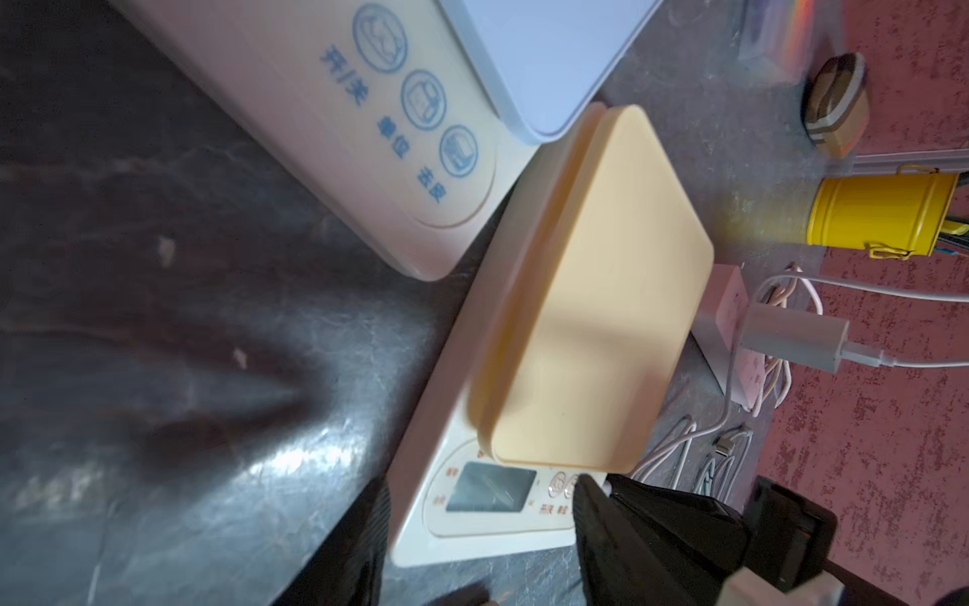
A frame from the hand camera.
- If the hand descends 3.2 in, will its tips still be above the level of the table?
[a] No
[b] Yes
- a
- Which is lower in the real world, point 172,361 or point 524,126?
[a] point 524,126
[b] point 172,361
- b
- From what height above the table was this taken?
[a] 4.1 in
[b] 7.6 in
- a
